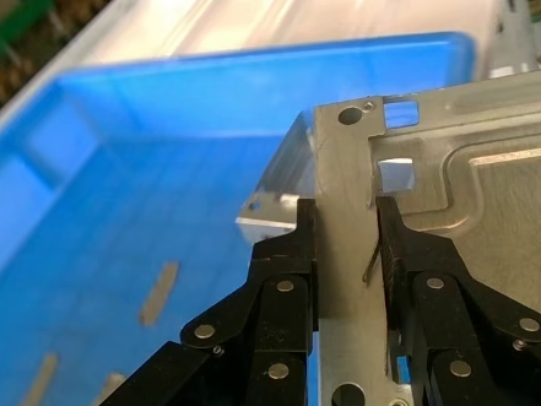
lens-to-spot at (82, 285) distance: 14.8 inches
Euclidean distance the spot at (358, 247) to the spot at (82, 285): 10.7 inches
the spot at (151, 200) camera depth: 16.5 inches
